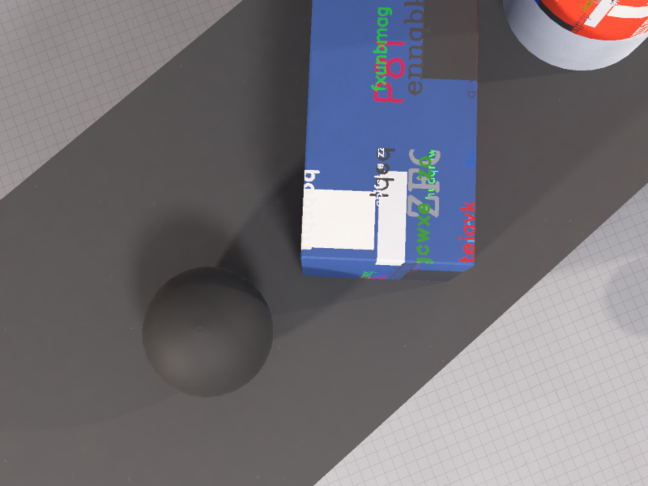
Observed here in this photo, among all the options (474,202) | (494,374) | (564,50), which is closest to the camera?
(474,202)

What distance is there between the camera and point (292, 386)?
0.40 meters

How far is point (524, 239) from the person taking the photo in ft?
1.35

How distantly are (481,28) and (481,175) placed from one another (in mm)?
74

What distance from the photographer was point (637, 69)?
1.393 feet

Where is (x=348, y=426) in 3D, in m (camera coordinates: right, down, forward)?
(0.011, 0.085, 0.400)

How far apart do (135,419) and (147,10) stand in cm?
42.5

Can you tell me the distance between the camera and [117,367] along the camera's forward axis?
40.2cm

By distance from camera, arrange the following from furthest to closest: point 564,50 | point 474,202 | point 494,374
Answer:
point 494,374
point 564,50
point 474,202

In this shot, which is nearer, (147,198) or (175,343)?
(175,343)

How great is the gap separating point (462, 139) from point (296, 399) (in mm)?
144

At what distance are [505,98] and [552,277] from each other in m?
0.30

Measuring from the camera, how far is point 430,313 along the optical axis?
40.7cm

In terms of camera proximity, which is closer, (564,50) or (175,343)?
(175,343)

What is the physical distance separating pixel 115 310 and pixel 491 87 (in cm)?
21.1

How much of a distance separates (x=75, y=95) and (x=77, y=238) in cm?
33.2

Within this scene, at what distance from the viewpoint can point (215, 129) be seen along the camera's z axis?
1.373 feet

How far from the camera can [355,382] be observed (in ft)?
1.32

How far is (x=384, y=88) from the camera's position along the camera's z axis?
1.144 ft

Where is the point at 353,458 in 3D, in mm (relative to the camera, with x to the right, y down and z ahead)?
(23, 167, 670)

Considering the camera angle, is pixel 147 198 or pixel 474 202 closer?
pixel 474 202

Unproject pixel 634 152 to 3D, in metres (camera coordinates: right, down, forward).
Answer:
(0.151, -0.044, 0.419)

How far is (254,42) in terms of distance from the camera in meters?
0.42
